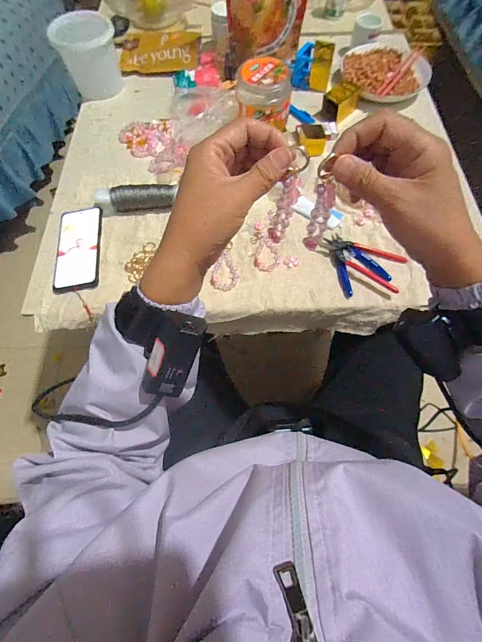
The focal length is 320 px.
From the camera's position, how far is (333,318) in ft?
1.75

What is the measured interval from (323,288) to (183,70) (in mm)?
633

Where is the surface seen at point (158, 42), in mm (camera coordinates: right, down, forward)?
(-198, -668, 767)

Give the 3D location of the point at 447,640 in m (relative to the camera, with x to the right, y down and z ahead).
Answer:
(0.098, 0.152, 0.152)

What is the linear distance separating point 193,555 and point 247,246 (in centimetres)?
45.8

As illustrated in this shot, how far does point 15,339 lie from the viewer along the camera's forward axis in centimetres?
105.2

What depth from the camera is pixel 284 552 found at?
171 mm

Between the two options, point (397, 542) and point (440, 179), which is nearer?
point (397, 542)

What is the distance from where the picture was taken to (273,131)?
0.25m

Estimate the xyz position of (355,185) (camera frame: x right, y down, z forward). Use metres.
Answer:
(0.093, -0.110, 0.258)

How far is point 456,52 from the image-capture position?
1.16 meters

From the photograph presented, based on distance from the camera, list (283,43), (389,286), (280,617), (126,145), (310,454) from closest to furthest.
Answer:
(280,617), (310,454), (389,286), (126,145), (283,43)

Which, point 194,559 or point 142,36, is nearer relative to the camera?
point 194,559

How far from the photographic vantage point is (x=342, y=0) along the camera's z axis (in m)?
0.82

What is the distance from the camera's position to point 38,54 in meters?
1.22

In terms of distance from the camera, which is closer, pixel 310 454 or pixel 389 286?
pixel 310 454

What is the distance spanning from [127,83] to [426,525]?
95.2 cm

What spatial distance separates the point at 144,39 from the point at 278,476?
1018mm

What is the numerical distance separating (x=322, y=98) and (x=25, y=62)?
114.8 cm

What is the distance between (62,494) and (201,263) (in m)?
0.20

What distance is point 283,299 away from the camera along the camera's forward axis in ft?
1.70

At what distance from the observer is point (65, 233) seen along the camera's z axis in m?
0.56

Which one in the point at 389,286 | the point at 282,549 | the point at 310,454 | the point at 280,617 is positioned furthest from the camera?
the point at 389,286
